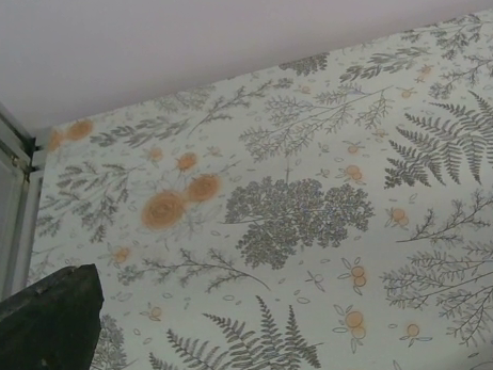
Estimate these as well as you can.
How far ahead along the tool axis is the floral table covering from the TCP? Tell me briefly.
26.3 cm.
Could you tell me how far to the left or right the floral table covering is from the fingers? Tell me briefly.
I'd say 0.6 cm to the right.
